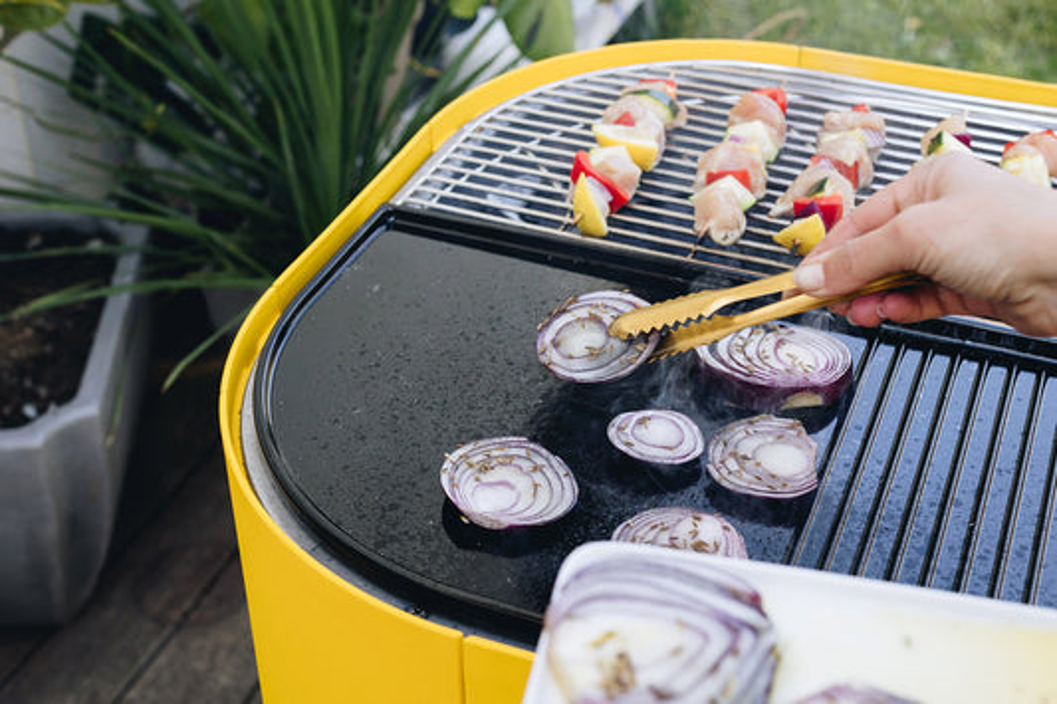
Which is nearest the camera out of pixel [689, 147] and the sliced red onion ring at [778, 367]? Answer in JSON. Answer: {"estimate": "sliced red onion ring at [778, 367]"}
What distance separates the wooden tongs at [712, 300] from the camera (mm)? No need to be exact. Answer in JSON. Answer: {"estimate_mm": 761}
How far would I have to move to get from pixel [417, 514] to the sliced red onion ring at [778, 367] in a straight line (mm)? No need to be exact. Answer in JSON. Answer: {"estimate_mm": 207}
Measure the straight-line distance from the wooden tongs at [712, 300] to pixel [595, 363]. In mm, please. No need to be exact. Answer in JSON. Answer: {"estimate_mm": 75}
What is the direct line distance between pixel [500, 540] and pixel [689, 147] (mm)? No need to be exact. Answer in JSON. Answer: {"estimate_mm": 390}
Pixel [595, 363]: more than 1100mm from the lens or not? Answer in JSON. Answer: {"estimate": false}
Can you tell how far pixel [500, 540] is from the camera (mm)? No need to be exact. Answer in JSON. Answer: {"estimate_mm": 712}
